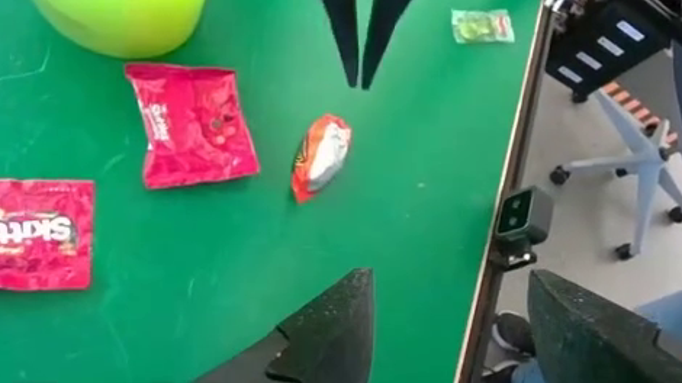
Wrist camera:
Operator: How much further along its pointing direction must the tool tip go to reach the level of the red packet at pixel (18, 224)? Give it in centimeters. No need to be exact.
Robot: 17 cm
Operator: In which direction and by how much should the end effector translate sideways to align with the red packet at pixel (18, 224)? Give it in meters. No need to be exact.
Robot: Left 0.25 m
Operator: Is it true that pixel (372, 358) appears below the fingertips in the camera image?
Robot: Yes
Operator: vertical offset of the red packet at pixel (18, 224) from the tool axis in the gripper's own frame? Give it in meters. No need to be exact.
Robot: Down 0.05 m
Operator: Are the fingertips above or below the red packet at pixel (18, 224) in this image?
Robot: Below
